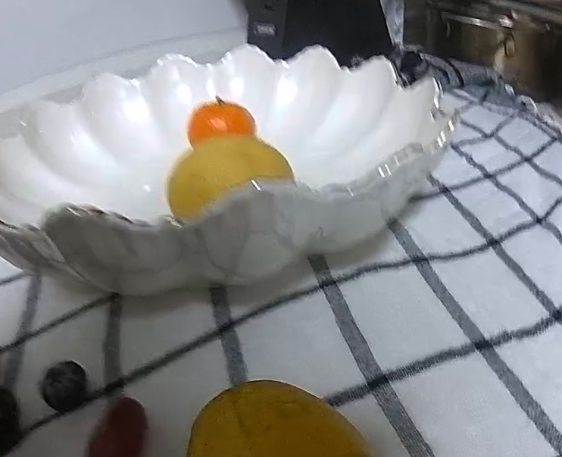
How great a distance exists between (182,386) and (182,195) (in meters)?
0.080

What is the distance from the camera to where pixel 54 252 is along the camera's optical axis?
0.538 ft

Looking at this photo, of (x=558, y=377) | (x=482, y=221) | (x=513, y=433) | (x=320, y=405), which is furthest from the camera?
(x=482, y=221)

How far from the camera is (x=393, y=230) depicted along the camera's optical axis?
258 mm

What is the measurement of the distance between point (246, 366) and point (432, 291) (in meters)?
0.096

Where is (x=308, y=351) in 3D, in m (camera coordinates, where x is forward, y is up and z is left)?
(0.184, -0.049, -0.011)

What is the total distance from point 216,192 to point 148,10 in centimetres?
41.2

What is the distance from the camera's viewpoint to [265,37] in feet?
1.632

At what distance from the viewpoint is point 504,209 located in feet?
0.921

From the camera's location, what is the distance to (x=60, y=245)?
6.20 inches

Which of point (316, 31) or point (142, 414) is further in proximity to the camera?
point (316, 31)

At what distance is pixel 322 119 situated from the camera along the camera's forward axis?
346 millimetres

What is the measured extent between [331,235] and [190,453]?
11.2 cm

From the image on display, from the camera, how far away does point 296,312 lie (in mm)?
204

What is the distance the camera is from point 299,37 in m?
0.479

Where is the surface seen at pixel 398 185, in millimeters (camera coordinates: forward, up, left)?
(183, 18, -46)

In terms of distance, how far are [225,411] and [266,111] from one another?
29.3 cm

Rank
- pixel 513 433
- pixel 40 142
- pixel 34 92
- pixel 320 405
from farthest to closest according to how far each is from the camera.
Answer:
pixel 34 92, pixel 40 142, pixel 513 433, pixel 320 405

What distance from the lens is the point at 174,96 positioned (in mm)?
369

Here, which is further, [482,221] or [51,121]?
[51,121]

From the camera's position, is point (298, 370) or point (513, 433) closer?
point (513, 433)

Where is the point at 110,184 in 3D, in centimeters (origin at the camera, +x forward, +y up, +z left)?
(31.5, 3.5, 11.8)

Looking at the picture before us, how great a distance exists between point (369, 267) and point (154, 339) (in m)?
0.109
